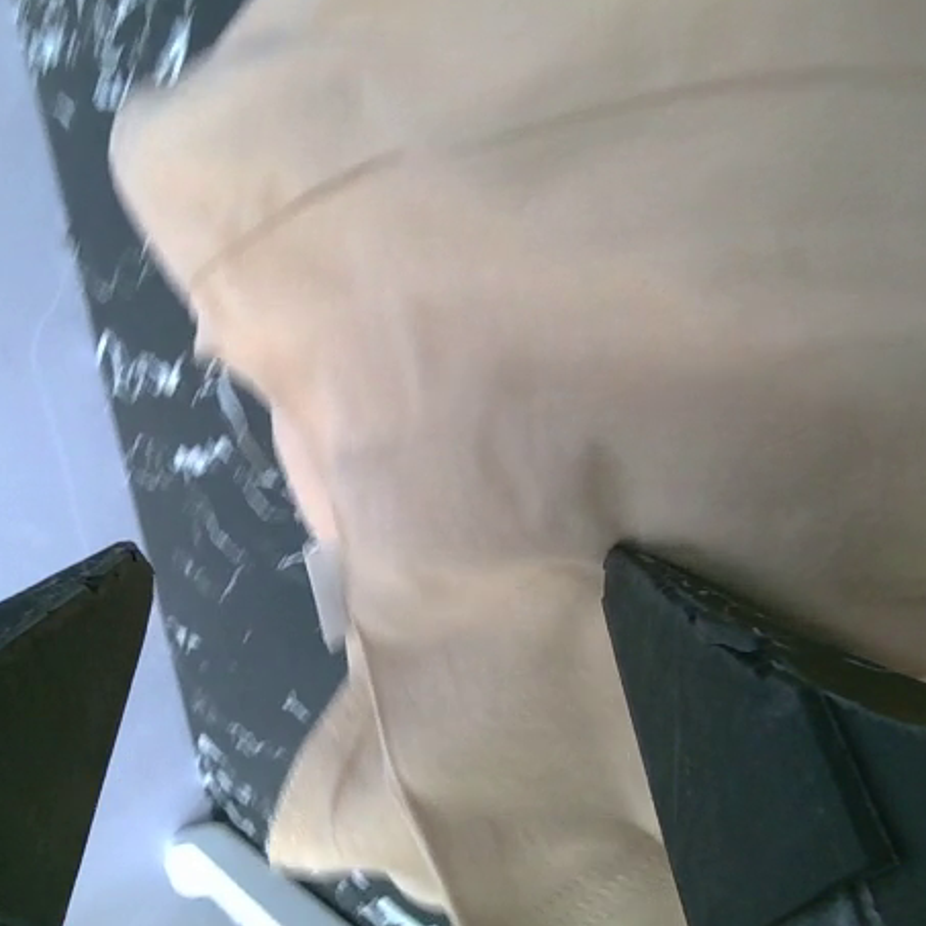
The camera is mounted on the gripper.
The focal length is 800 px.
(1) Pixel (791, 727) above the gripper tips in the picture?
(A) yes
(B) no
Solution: (B)
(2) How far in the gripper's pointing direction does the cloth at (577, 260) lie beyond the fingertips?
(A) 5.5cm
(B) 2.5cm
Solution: (B)
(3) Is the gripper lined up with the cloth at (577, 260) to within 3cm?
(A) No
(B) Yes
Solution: (A)
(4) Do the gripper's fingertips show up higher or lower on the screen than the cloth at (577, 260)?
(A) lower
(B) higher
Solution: (A)
